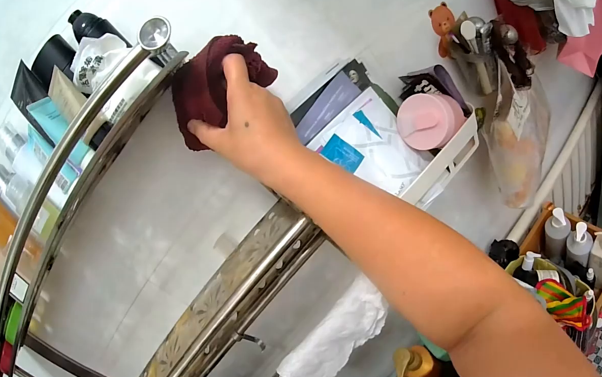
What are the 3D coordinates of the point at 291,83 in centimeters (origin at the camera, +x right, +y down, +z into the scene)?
(-1.7, -13.6, 39.3)

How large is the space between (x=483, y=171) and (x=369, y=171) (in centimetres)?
35.4

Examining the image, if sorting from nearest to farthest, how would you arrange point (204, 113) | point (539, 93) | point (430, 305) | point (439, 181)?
point (430, 305), point (204, 113), point (439, 181), point (539, 93)

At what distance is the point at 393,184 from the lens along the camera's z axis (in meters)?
0.392

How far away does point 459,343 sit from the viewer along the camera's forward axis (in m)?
0.181

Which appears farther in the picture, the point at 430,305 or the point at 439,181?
the point at 439,181

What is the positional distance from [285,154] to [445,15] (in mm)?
429

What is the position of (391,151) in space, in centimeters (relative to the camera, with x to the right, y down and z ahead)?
(11.8, -5.0, 39.8)

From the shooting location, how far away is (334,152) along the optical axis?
39.1cm

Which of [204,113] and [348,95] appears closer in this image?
[204,113]

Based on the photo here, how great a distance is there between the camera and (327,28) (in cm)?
38.7

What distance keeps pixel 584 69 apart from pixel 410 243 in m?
0.692

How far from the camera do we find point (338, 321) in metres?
0.352

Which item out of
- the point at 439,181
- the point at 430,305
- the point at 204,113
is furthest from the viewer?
the point at 439,181

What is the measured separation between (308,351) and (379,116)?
0.316 m

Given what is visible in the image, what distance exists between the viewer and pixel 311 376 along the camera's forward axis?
0.354 m

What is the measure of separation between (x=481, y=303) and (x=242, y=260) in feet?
0.939

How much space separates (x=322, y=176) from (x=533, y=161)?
1.589 feet

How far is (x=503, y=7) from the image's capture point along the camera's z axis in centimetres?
45.6

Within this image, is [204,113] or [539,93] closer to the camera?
[204,113]

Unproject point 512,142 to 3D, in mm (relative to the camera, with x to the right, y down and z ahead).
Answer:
(346, -85, 430)

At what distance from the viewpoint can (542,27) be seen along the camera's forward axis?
1.459 feet

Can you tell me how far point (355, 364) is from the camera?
0.624 meters
